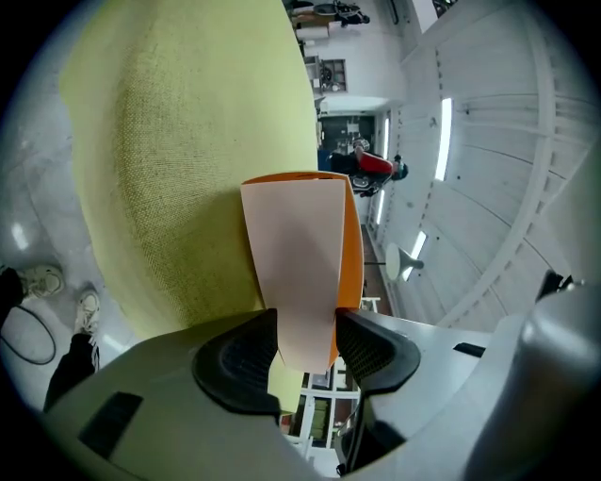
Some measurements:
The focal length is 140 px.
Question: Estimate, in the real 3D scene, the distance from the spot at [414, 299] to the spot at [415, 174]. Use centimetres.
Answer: 337.6cm

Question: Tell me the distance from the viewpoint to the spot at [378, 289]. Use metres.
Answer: 4.620m

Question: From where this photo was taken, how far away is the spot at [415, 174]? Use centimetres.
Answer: 299.9cm

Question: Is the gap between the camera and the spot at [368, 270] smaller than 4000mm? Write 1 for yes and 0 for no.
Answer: 0

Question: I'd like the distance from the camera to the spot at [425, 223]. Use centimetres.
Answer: 276.5cm

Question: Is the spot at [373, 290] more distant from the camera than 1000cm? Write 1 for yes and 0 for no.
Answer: 0

